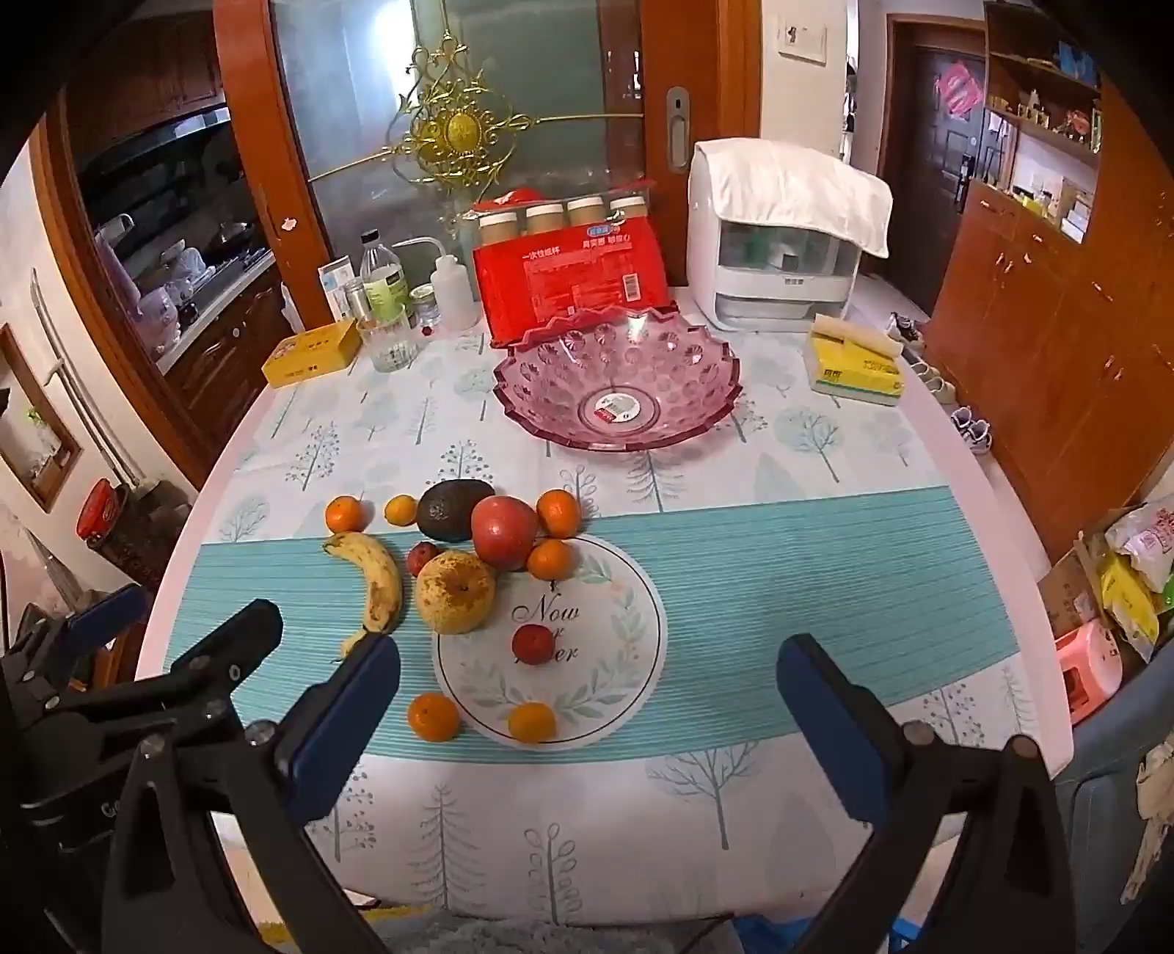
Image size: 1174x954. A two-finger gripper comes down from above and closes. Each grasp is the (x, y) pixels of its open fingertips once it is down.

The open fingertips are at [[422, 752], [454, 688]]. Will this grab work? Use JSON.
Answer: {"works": true}

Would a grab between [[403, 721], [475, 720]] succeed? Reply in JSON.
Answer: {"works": true}

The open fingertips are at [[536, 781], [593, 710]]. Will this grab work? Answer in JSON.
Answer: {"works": false, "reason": "misses"}

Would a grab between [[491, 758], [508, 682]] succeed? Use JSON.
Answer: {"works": false, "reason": "slips"}

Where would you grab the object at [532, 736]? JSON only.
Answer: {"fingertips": [[500, 724], [569, 725]]}

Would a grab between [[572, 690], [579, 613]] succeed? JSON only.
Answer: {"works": false, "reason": "misses"}

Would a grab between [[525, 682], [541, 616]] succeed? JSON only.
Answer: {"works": true}

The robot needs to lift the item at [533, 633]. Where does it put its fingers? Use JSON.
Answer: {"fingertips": [[506, 663], [565, 633]]}

